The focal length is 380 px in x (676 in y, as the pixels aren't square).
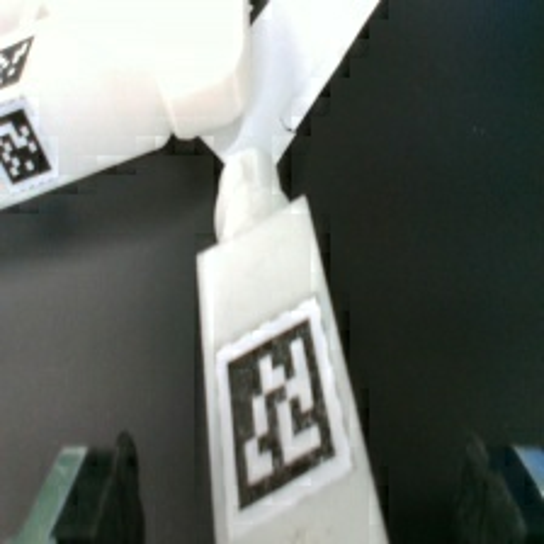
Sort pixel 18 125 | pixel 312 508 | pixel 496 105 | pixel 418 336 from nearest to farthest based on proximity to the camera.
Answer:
pixel 312 508, pixel 418 336, pixel 496 105, pixel 18 125

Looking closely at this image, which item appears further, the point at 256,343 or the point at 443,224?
the point at 443,224

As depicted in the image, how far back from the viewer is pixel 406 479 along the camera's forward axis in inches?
3.95

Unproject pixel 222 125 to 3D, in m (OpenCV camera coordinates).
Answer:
(-0.022, -0.033, 0.156)

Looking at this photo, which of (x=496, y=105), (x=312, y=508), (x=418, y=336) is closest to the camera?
(x=312, y=508)

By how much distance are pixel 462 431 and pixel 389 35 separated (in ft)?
0.347

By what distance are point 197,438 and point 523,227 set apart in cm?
10.8

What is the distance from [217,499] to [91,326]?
0.087 m

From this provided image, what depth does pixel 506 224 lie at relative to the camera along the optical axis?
0.401 ft

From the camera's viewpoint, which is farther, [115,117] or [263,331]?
[115,117]

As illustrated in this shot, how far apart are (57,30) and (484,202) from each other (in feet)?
0.570

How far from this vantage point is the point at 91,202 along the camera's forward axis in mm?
167

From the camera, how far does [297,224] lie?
0.098 m

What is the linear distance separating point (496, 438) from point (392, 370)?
0.090ft

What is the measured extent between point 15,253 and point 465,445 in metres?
0.176

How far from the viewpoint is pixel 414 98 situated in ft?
0.497

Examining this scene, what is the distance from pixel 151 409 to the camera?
12.4cm

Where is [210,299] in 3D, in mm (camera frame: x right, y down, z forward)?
(-16, 5, 95)

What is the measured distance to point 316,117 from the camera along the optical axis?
0.521ft

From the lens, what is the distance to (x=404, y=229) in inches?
5.09

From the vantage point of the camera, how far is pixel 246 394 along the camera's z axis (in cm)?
8.4

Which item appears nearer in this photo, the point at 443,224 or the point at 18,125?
the point at 443,224

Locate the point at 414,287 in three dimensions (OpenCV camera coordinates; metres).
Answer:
(0.043, 0.004, 0.121)
